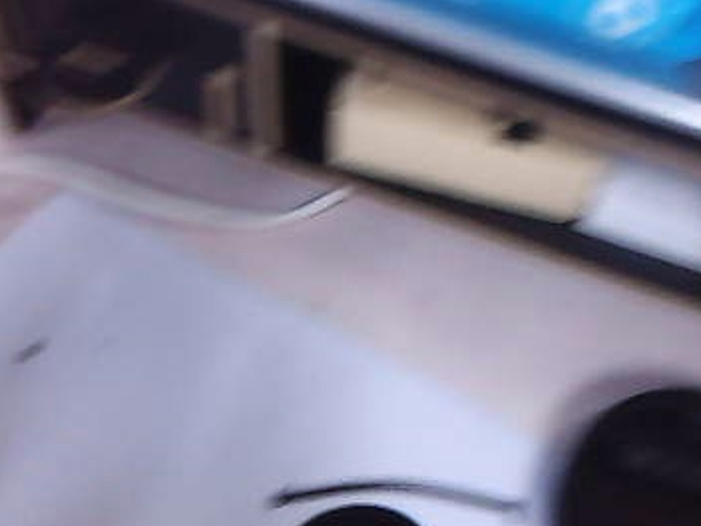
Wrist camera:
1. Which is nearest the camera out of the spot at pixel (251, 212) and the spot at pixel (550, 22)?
the spot at pixel (550, 22)
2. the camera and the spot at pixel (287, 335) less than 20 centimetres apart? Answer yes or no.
no
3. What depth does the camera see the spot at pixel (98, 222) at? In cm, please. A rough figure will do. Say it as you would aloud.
thirty-five centimetres
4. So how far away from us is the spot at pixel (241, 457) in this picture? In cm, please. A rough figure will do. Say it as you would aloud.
thirty centimetres
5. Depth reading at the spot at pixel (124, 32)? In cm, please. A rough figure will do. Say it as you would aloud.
twenty-nine centimetres
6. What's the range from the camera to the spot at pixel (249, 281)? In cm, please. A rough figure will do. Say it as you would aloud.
thirty-four centimetres
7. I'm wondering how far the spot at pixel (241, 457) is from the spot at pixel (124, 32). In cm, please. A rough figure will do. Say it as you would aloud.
fourteen centimetres
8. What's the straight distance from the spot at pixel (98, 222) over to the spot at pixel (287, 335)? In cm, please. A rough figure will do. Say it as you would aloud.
eight centimetres
